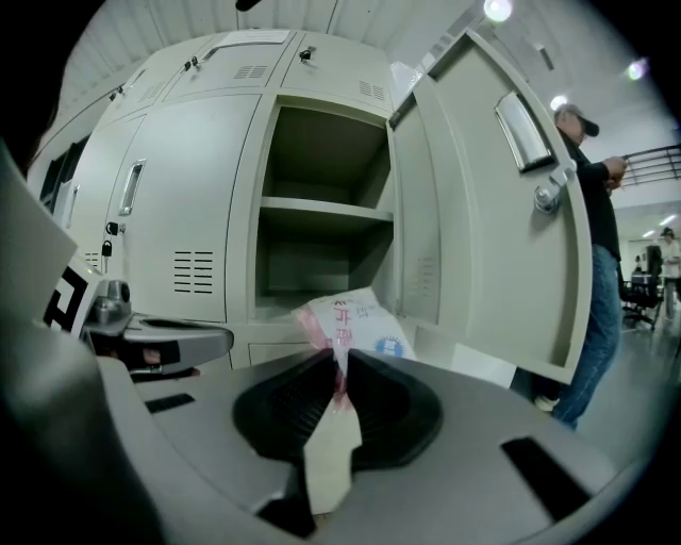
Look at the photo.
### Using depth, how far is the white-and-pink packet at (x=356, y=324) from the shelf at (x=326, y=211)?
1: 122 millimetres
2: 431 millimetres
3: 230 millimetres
3

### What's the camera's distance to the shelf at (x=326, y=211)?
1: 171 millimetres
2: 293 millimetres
2

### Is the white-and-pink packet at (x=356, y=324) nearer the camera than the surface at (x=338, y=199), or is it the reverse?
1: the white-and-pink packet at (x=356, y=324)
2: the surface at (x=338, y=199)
1

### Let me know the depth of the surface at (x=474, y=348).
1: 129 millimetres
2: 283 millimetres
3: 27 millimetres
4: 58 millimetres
1

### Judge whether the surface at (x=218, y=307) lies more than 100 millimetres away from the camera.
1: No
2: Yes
2

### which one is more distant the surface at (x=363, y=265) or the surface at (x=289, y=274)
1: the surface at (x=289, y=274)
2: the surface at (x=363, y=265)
1

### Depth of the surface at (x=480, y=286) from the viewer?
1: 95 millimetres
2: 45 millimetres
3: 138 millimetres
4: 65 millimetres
3

